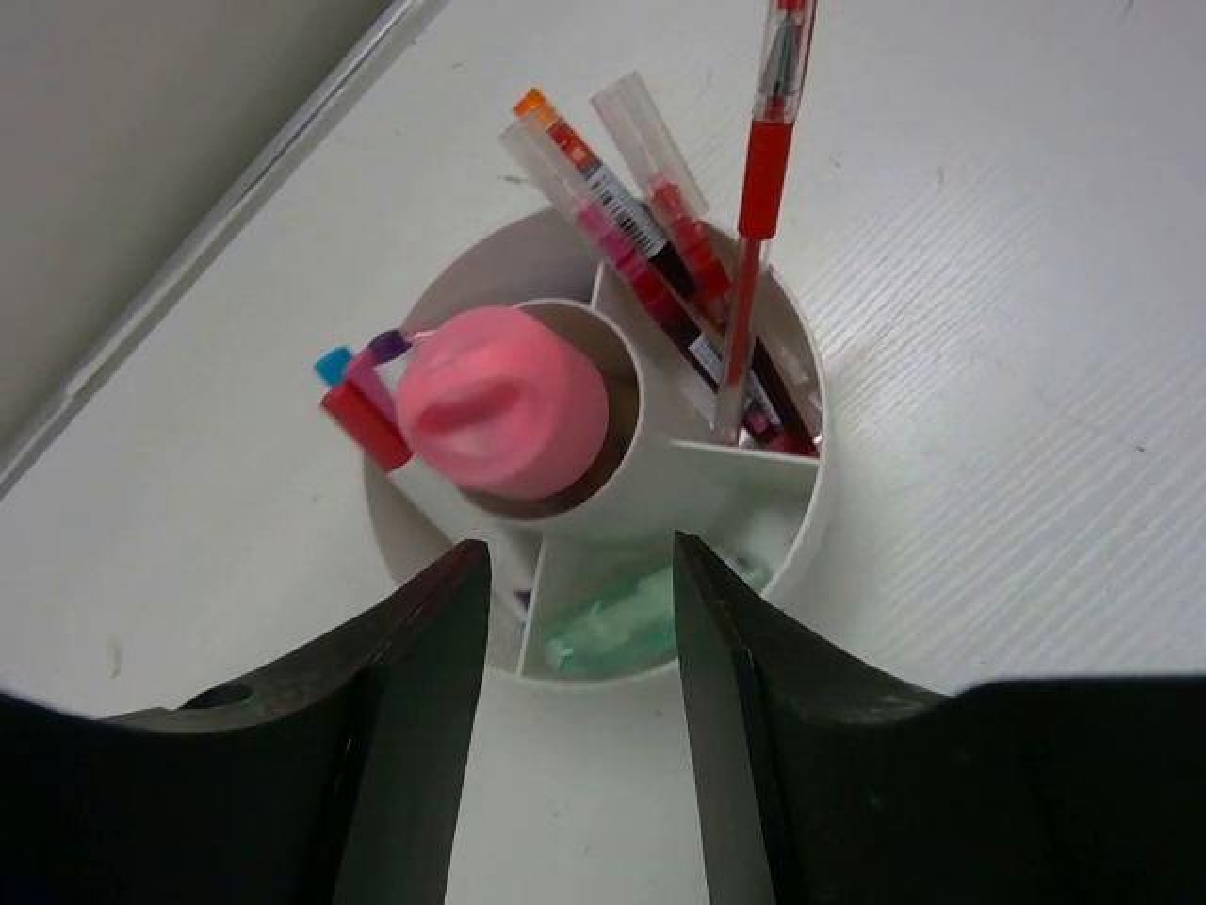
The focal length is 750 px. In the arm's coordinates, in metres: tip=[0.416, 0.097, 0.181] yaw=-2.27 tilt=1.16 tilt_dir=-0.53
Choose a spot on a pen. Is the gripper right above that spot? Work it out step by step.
Pen: at (764, 131)
Going straight down, the gripper lands at: (741, 600)
Offset right in the picture ≈ 0.040 m
Offset up in the picture ≈ 0.103 m
Picture right, in the arm's axes = (cos(yaw), sin(yaw)) = (cos(-2.27), sin(-2.27)) = (-0.644, -0.765)
Picture up, in the arm's axes = (-sin(yaw), cos(yaw)) = (0.765, -0.644)
Move = offset right * picture right + offset up * picture up = 0.040 * (-0.644, -0.765) + 0.103 * (0.765, -0.644) = (0.053, -0.097) m
Target = tip + move = (0.416, 0.097) + (0.053, -0.097) = (0.469, 0.000) m
Length of the move = sqrt(0.053^2 + (-0.097)^2) = 0.111 m
Lined up (within 0.02 m)? 0.111 >= 0.02, so no
